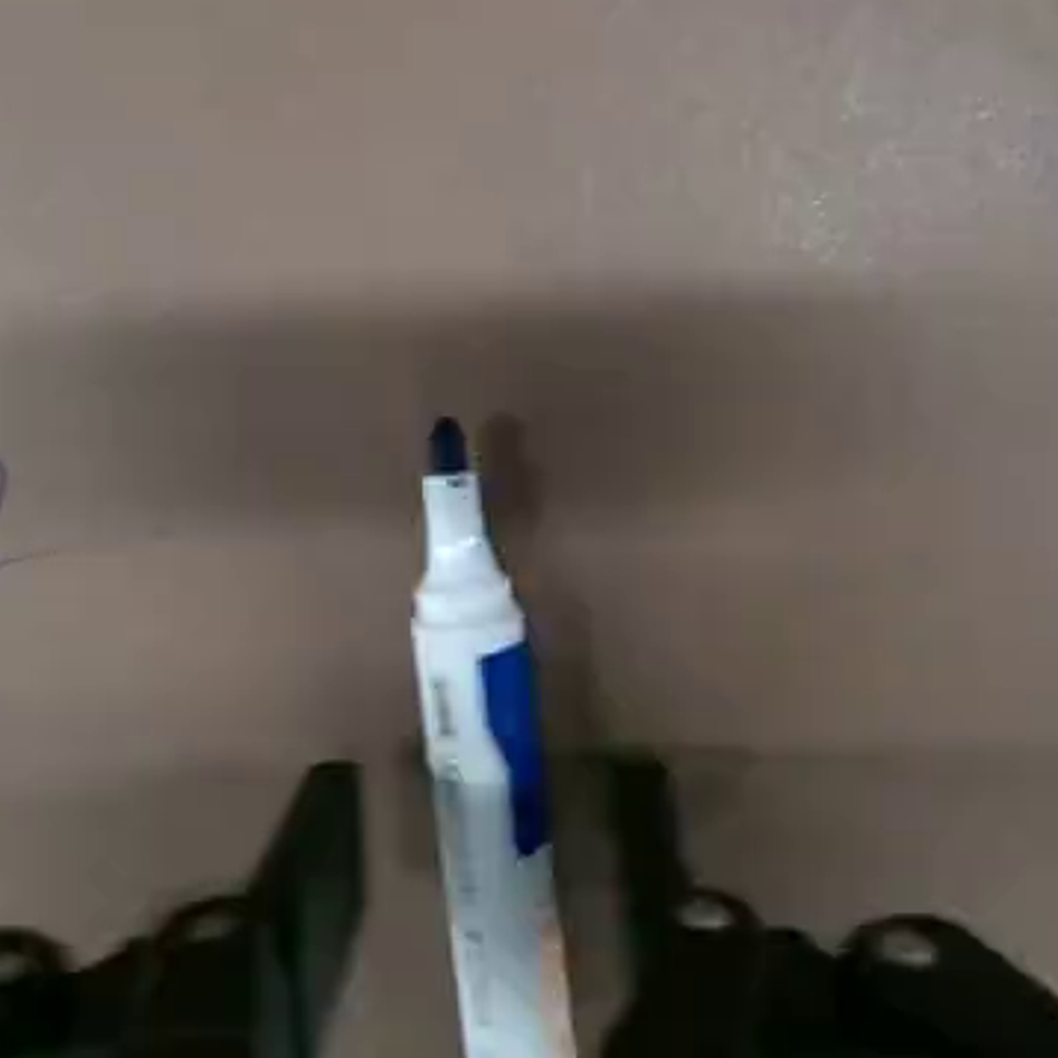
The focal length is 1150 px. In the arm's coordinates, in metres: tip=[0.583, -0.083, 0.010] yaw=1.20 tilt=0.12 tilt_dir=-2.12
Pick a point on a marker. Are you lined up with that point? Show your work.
Marker: pixel (477, 657)
Going straight down, the gripper lands at: (493, 810)
Offset right in the picture ≈ 0.000 m
Offset up in the picture ≈ 0.025 m
Picture right, in the arm's axes = (cos(yaw), sin(yaw)) = (cos(1.20), sin(1.20)) = (0.362, 0.932)
Picture up, in the arm's axes = (-sin(yaw), cos(yaw)) = (-0.932, 0.362)
Move = offset right * picture right + offset up * picture up = 0.000 * (0.362, 0.932) + 0.025 * (-0.932, 0.362) = (-0.023, 0.009) m
Goal = tip + move = (0.583, -0.083) + (-0.023, 0.009) = (0.560, -0.074) m
Distance to move = sqrt((-0.023)^2 + 0.009^2) = 0.025 m
Lined up (within 0.02 m)? 0.025 >= 0.02, so no
